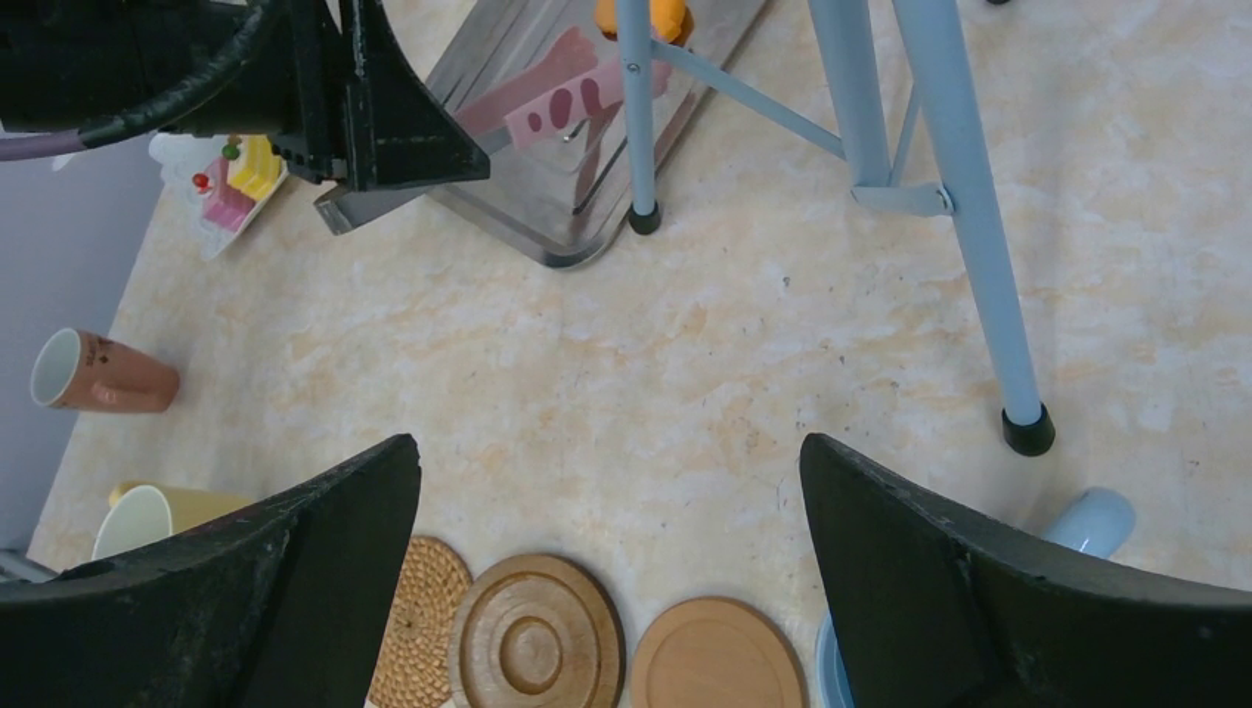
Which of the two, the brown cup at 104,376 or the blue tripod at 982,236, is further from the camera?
brown cup
